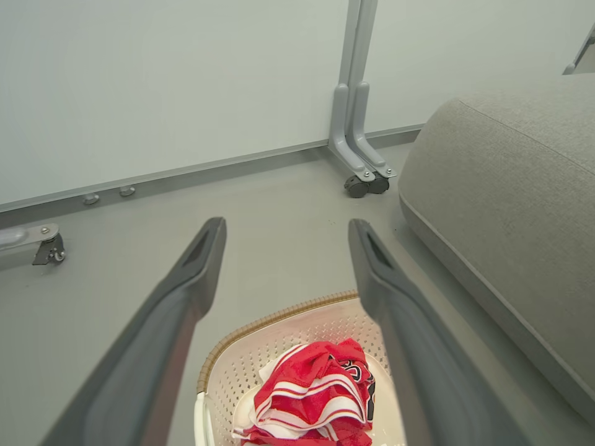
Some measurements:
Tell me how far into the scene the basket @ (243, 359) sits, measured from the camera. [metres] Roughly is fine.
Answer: I'd say 0.41 metres.
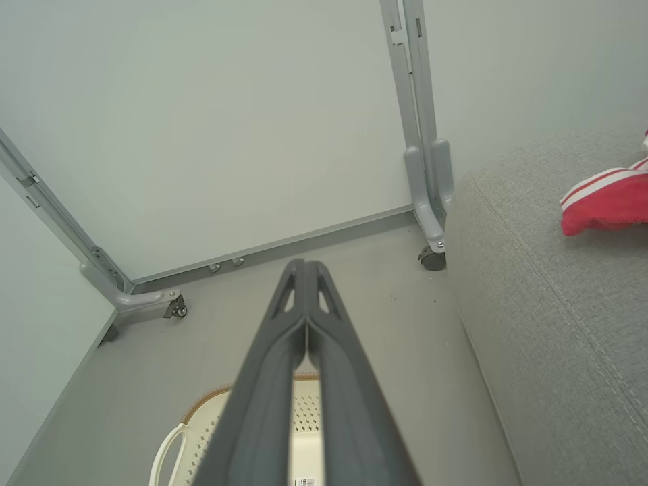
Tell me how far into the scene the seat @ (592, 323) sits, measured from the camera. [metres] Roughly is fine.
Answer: I'd say 0.26 metres.
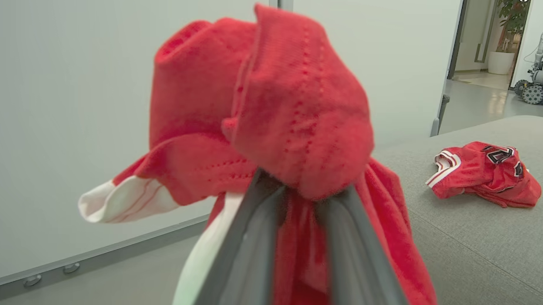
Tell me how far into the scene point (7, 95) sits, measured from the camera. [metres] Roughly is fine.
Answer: I'd say 0.59 metres.
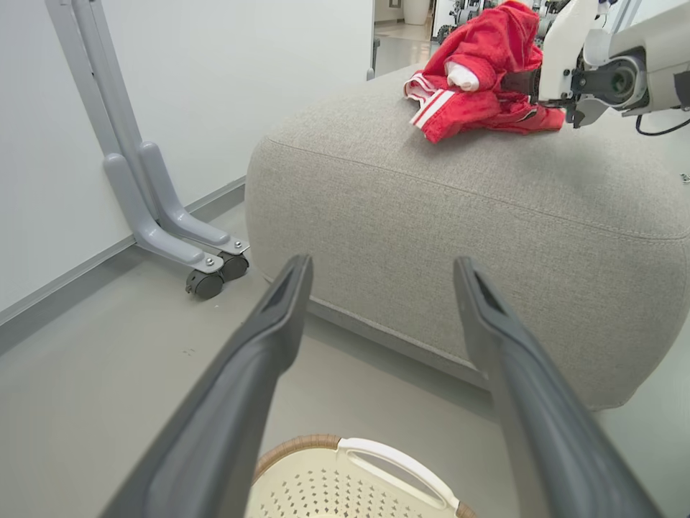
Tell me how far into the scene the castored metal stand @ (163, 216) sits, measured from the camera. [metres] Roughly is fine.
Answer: I'd say 0.74 metres.
